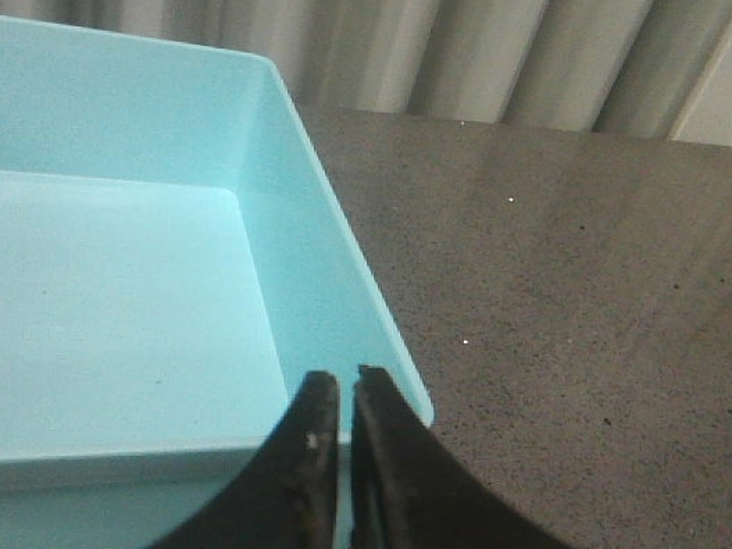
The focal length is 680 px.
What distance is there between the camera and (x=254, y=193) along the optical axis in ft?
1.435

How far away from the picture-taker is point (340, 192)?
0.556 metres

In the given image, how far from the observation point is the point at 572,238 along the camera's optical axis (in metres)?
0.601

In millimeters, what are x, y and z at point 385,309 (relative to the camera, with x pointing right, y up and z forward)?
(8, -13, 266)

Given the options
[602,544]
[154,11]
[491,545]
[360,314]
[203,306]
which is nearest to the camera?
[491,545]

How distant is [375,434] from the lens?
89 millimetres

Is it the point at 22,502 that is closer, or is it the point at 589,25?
the point at 22,502

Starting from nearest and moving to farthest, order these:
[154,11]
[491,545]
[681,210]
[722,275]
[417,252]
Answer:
[491,545] < [417,252] < [154,11] < [722,275] < [681,210]

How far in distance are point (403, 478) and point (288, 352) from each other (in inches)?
11.16

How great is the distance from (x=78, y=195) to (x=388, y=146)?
309 millimetres

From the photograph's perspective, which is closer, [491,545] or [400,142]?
[491,545]

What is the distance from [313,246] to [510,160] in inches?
16.83

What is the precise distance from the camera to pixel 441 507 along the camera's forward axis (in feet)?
0.233

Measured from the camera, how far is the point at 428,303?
0.463 m

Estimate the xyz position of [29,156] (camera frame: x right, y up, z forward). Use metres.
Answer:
(-0.215, 0.075, 0.432)

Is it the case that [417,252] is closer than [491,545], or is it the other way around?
[491,545]

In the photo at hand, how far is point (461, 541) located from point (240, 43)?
63.5 cm

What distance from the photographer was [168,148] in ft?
1.488

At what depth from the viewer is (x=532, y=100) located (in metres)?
0.799

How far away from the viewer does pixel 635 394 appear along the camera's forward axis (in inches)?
17.57

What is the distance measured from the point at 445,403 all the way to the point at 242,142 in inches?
8.67

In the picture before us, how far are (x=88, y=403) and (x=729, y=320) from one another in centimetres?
48.4

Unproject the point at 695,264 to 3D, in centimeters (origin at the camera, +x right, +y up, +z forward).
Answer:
(29.3, 0.9, 62.5)
